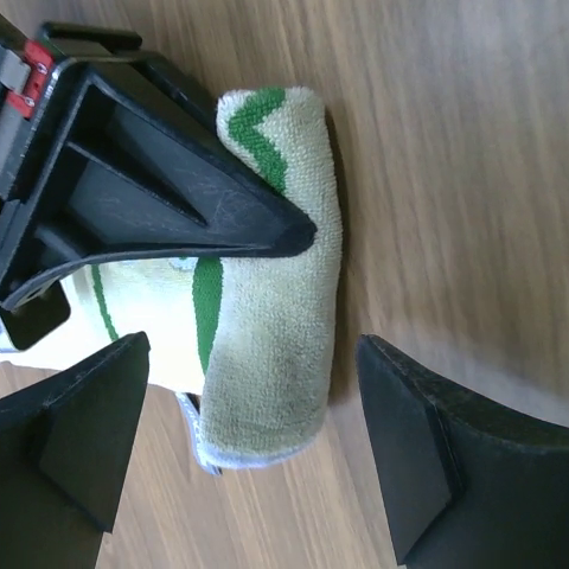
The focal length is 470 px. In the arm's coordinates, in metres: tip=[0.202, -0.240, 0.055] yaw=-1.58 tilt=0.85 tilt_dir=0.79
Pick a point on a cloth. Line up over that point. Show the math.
Cloth: pixel (238, 328)
Going straight down, the gripper lands at: (260, 337)
Gap right in the image: about -0.008 m
Gap up in the image: about 0.001 m
Image right, in the arm's axes = (cos(yaw), sin(yaw)) = (cos(-1.58), sin(-1.58)) = (-0.009, -1.000)
Image up, in the arm's axes = (-sin(yaw), cos(yaw)) = (1.000, -0.009)
Move = gap right * image right + gap up * image up = -0.008 * (-0.009, -1.000) + 0.001 * (1.000, -0.009) = (0.001, 0.008) m
Target = tip + move = (0.202, -0.240) + (0.001, 0.008) = (0.203, -0.232) m
Length of the move = sqrt(0.001^2 + 0.008^2) = 0.008 m
Already lined up (within 0.02 m)? 0.008 < 0.02, so yes
